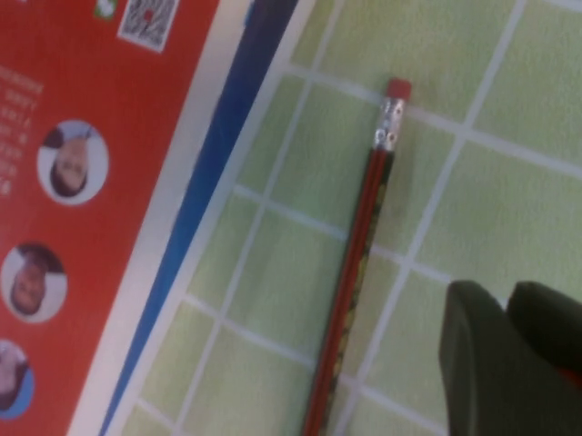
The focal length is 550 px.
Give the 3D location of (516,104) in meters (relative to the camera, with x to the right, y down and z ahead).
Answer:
(0.064, -0.033, 0.153)

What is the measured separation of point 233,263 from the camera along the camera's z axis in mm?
180

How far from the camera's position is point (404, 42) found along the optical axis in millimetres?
162

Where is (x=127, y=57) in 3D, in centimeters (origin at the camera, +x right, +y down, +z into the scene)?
(-4.5, -4.8, 15.9)

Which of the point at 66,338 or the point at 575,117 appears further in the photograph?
the point at 66,338

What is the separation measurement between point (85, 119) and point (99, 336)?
0.212 ft

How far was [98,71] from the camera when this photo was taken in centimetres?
16.1

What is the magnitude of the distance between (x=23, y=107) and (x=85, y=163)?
28 mm

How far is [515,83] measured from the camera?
6.01 inches

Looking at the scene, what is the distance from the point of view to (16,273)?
0.563 feet

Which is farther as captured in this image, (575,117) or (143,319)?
(143,319)

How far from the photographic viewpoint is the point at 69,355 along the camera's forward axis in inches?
6.63

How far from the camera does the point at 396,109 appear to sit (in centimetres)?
16.1

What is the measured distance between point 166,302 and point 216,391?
0.112 feet

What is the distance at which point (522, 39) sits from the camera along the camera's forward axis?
15.2 centimetres

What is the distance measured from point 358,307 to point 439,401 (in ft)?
0.12
